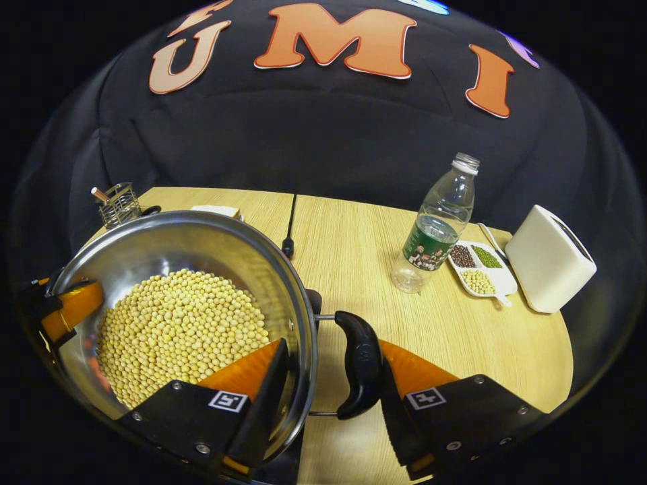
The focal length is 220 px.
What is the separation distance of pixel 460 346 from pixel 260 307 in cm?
26.8

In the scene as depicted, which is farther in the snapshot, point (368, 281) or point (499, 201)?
point (499, 201)

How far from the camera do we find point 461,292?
11.85 inches

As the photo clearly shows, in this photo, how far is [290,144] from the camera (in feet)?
1.51

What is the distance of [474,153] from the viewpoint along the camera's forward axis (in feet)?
1.44

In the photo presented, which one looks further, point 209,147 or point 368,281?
point 209,147

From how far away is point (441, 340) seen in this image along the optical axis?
230 mm

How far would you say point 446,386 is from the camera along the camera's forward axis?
0.06 metres

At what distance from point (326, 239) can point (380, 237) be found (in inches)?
4.27

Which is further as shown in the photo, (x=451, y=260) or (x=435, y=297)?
(x=451, y=260)

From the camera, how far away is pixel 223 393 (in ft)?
0.20

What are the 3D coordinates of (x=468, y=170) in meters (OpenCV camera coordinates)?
(0.155, -0.088, 0.180)

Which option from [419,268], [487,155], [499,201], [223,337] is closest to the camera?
[223,337]

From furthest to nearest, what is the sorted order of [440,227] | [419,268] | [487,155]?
[487,155] > [419,268] > [440,227]

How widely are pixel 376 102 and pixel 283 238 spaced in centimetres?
40.1

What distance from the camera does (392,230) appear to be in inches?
16.99

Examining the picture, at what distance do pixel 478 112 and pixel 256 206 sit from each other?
2.068 ft

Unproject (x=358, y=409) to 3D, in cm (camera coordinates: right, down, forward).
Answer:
(1.9, 10.0, 8.0)

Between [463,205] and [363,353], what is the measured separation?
0.20 metres

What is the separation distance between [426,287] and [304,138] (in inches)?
17.25

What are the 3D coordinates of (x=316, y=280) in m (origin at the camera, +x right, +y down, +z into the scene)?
(-0.010, 0.061, 0.298)

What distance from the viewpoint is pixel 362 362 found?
0.10m

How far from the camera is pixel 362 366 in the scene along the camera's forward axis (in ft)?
0.33
